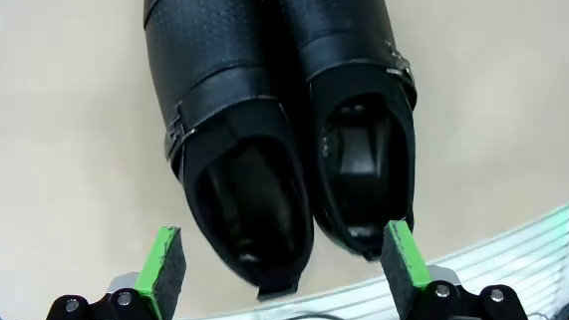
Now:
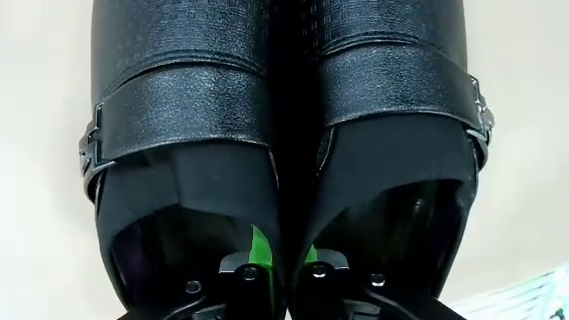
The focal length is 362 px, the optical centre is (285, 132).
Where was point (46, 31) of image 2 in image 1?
[111, 80]
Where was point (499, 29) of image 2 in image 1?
[433, 18]
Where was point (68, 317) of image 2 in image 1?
hidden
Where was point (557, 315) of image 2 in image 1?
out of view
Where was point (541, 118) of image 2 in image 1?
[491, 78]
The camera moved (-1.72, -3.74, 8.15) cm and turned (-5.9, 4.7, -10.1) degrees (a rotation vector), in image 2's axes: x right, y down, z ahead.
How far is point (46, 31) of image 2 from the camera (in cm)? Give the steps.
In image 1: (111, 80)
Lens distortion: too large to triangulate
Estimated depth: about 16.0 cm
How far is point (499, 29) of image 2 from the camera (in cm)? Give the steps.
In image 1: (433, 18)
Lens distortion: too large to triangulate
Estimated depth: about 19.6 cm
